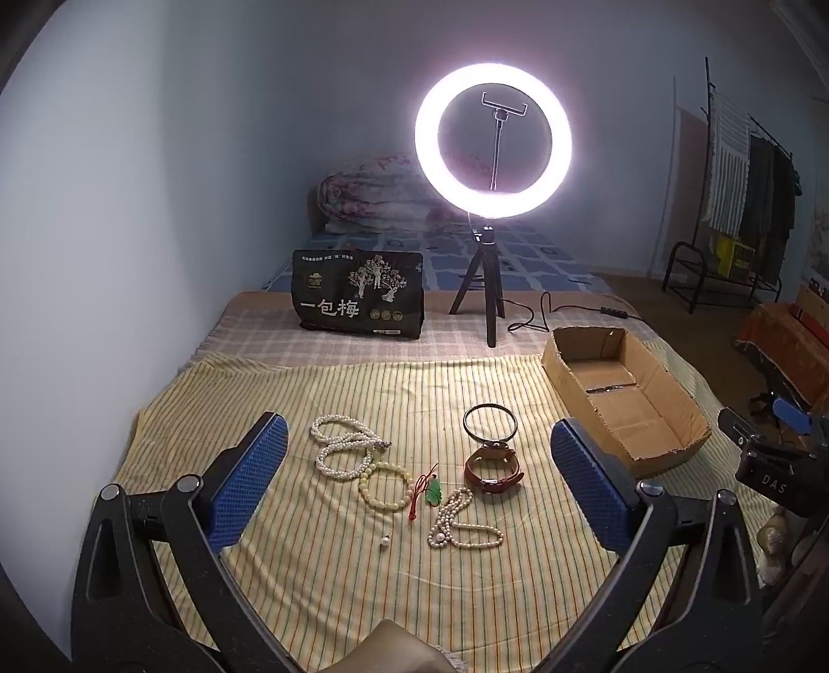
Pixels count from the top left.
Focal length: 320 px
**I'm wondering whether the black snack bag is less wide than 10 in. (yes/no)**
yes

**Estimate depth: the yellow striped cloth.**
roughly 8.3 in

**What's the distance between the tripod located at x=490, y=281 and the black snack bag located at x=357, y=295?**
roughly 9.1 in

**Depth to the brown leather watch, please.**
roughly 12.9 in

